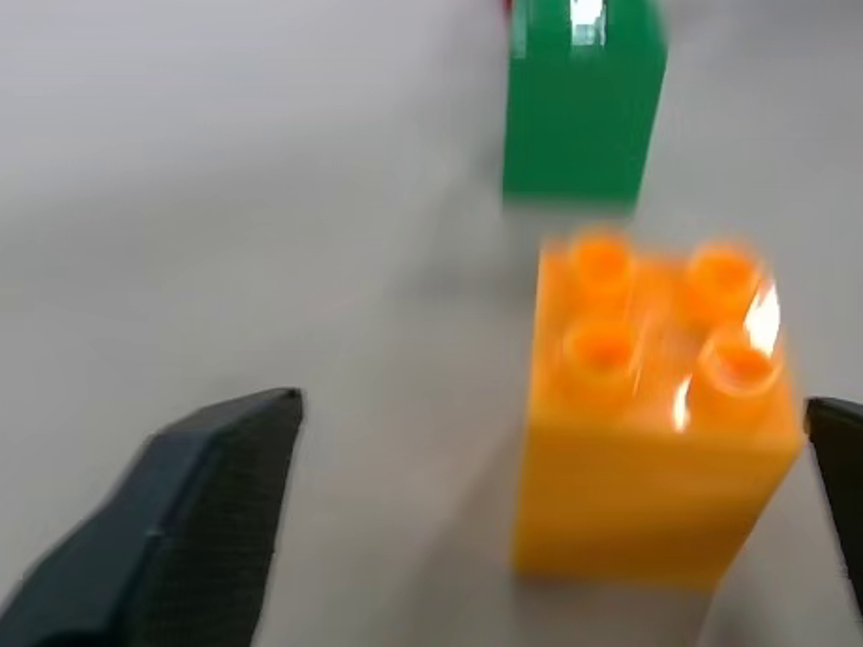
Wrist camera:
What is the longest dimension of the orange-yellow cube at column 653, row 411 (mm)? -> 49 mm
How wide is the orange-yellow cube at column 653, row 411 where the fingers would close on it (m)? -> 0.033 m
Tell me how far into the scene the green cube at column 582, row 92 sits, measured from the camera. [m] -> 0.159 m
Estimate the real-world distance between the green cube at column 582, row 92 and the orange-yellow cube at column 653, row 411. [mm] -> 95 mm
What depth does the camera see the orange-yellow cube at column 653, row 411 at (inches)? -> 3.5 in
